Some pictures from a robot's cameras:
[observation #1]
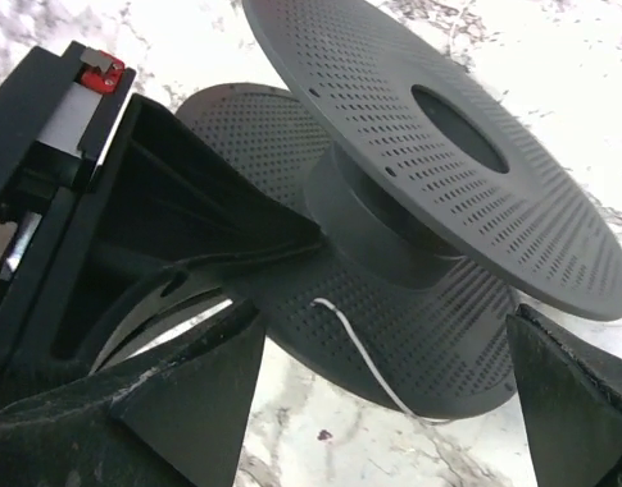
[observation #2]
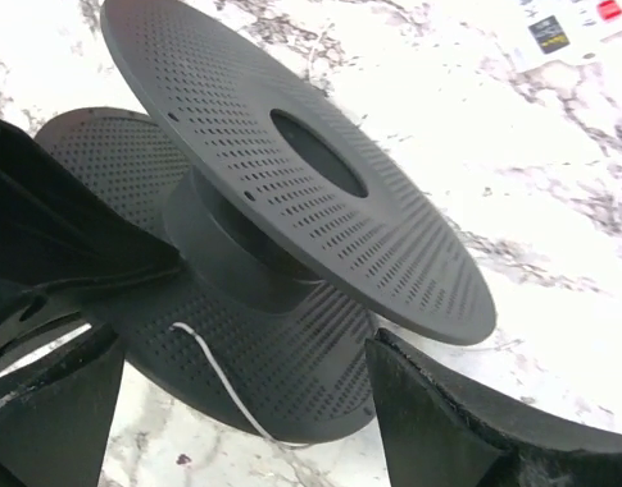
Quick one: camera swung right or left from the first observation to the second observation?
Right
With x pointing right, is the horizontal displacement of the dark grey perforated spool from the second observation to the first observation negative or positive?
Positive
